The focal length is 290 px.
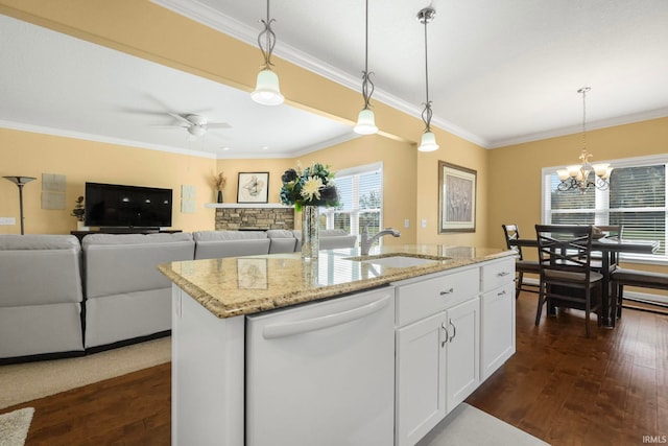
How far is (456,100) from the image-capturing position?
11.5 feet

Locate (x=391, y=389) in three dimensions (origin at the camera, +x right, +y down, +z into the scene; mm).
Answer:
(230, 658, 1143)

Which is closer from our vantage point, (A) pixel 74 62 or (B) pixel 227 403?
(B) pixel 227 403

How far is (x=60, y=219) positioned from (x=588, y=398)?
708cm

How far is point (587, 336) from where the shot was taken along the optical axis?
8.67ft

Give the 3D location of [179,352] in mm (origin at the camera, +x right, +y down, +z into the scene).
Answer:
(-604, 504, 1123)

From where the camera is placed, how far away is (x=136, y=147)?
18.3 ft

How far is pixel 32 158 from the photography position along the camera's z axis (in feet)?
15.2

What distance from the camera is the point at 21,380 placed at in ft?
6.26

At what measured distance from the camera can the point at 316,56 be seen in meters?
2.59

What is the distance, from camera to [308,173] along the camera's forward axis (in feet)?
5.23

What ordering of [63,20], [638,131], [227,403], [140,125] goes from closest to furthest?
[227,403] < [63,20] < [638,131] < [140,125]

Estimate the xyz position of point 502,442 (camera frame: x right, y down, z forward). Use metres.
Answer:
(0.83, 1.08, 1.42)

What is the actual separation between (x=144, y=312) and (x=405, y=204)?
3332 mm

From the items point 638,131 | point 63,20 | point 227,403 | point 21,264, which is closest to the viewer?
point 227,403

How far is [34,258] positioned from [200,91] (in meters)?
2.34

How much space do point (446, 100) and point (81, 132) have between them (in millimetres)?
5908

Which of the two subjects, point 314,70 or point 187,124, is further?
point 187,124

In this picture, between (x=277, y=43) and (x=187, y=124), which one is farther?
(x=187, y=124)

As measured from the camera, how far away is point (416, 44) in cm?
238

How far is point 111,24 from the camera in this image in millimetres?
1735

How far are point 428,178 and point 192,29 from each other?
320 centimetres

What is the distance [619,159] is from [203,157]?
7292mm
